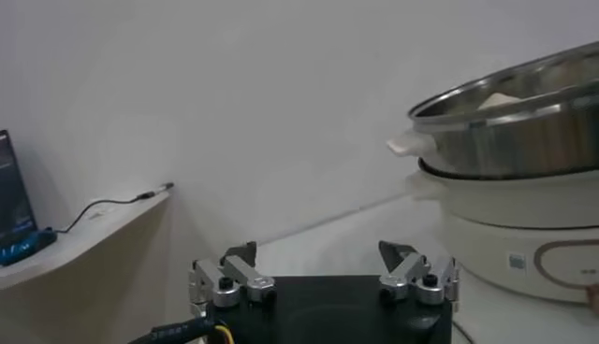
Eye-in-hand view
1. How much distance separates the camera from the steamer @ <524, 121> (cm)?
25.9 centimetres
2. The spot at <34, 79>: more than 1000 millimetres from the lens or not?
Nope
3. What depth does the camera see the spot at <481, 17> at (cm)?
63.4 centimetres
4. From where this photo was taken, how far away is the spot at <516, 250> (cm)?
31.0 centimetres
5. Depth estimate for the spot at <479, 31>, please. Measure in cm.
64.0 centimetres
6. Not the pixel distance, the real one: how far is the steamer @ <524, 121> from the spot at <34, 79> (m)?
0.906 metres
